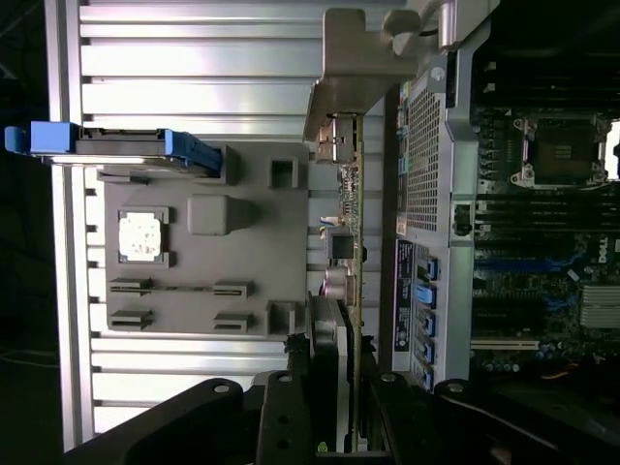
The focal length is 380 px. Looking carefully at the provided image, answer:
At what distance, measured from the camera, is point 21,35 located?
4.089ft

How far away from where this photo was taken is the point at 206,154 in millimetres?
318

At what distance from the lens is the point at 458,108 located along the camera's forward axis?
0.820ft

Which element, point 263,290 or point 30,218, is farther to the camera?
point 30,218

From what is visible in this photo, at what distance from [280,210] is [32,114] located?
129.9 centimetres

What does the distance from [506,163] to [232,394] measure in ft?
1.239

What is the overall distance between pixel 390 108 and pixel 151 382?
1.297 feet

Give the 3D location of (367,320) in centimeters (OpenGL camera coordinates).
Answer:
(6.4, -9.1, -41.7)

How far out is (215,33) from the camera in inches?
15.61

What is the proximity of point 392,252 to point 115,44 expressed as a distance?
14.41 inches

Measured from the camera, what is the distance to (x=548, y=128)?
0.378 metres

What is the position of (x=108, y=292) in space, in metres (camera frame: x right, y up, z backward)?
(-0.208, -0.057, -0.391)

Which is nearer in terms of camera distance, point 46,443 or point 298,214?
point 298,214

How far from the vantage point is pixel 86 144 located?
0.838 feet

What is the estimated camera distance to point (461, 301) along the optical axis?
0.244 metres

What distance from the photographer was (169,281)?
16.17 inches

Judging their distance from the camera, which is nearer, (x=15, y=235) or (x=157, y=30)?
(x=157, y=30)

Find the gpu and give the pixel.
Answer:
(351, 224)
